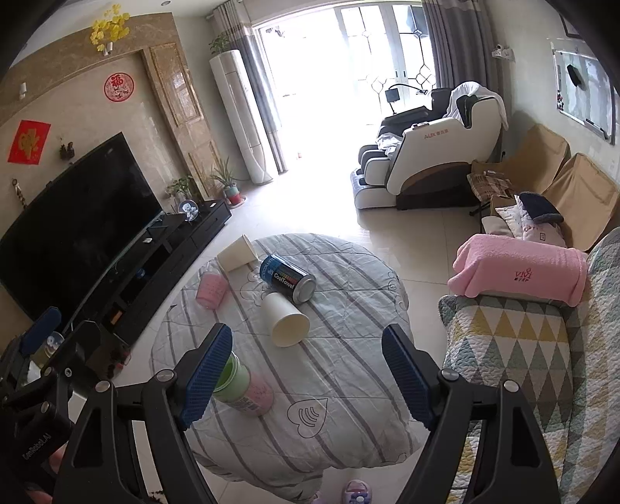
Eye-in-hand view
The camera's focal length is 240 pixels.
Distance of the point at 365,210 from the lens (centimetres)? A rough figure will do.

191cm

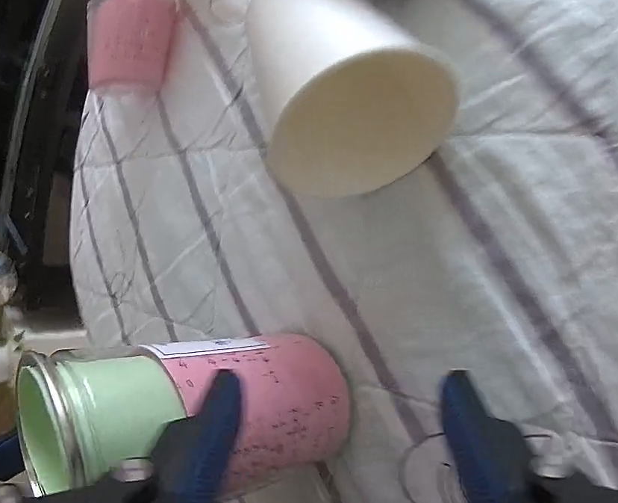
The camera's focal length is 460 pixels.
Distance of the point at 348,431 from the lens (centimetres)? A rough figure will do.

20cm

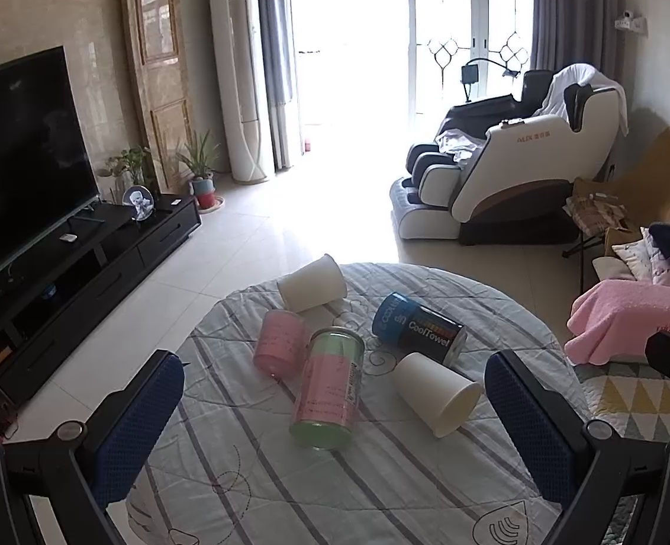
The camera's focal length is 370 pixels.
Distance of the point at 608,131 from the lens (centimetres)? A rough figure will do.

147cm

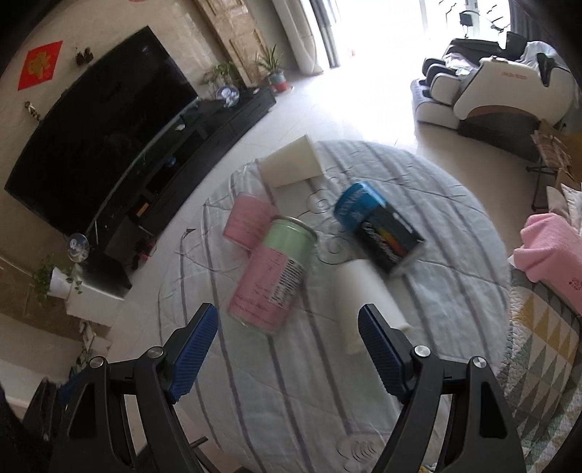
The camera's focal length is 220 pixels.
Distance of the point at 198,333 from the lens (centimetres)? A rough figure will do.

9cm

